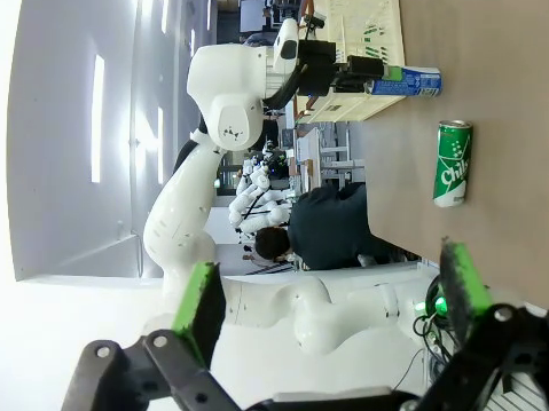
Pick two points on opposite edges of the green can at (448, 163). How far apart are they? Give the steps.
True size ≈ 4.9 cm
Opposite edges: (437, 162), (468, 165)
Size in pixels = √((468 − 437)² + (165 − 162)²) = 31 px
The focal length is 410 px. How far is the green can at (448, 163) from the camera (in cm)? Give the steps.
Depth = focal length × true size ÷ size in pixels = 410 × 4.9 ÷ 31 = 64.8 cm
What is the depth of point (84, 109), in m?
2.72
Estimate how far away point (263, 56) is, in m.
0.63
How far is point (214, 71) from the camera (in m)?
0.61
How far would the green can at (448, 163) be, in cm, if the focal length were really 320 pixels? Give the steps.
Depth = focal length × true size ÷ size in pixels = 320 × 4.9 ÷ 31 = 50.6 cm
